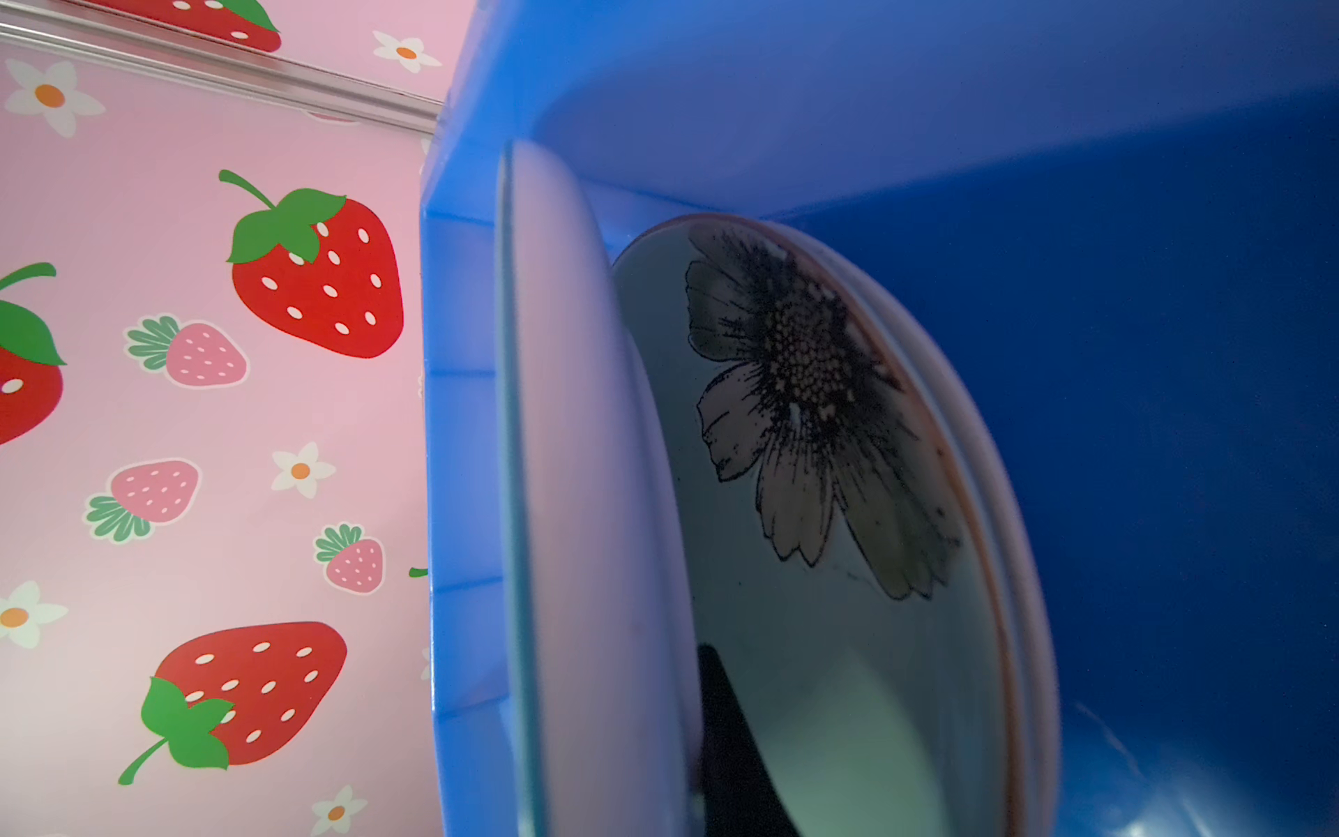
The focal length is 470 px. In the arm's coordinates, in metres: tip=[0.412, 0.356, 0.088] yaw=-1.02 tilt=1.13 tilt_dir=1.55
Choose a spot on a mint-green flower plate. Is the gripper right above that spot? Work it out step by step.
Mint-green flower plate: pixel (834, 579)
Where the gripper would land: (806, 631)
Error right in the picture ≈ 0.010 m
Error up in the picture ≈ 0.014 m
Picture right, in the arm's axes = (cos(yaw), sin(yaw)) = (cos(-1.02), sin(-1.02)) = (0.523, -0.852)
Picture up, in the arm's axes = (-sin(yaw), cos(yaw)) = (0.852, 0.523)
Move = error right × picture right + error up × picture up = 0.010 × (0.523, -0.852) + 0.014 × (0.852, 0.523) = (0.017, -0.001) m
Target = tip + move = (0.412, 0.356) + (0.017, -0.001) = (0.429, 0.355) m
Distance to move = √(0.017² + (-0.001)²) = 0.017 m
Lined up (within 0.02 m)? 0.017 < 0.02, so yes
